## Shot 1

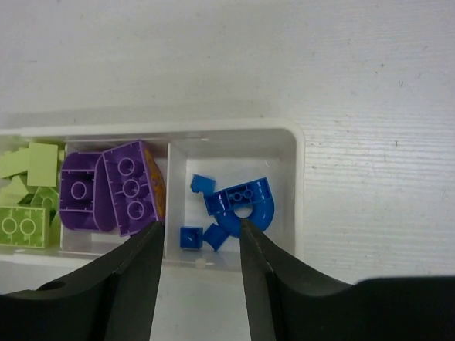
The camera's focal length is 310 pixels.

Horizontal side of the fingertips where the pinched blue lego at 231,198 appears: right
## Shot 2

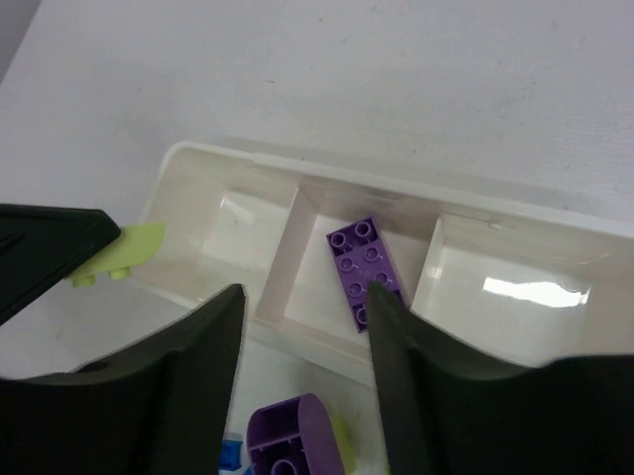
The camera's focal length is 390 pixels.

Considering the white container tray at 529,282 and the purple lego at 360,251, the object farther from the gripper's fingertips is the white container tray.
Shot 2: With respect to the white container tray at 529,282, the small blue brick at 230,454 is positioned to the left in the frame.
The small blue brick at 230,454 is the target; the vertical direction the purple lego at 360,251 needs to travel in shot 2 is down.
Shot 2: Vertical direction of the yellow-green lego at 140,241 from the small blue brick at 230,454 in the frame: up
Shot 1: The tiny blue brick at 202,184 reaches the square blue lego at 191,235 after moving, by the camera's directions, 0.8 centimeters to the left, 3.9 centimeters down and 0.4 centimeters back.
